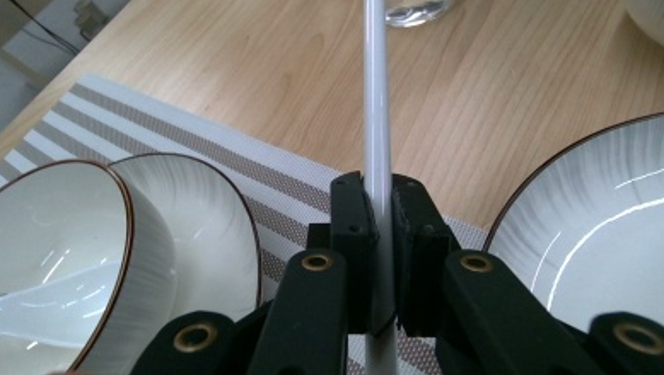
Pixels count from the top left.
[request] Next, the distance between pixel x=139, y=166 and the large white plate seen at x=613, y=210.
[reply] Close to 24.9 cm.
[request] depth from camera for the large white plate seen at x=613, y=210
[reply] Close to 15.1 cm.
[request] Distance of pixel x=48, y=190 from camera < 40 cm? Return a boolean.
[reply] True
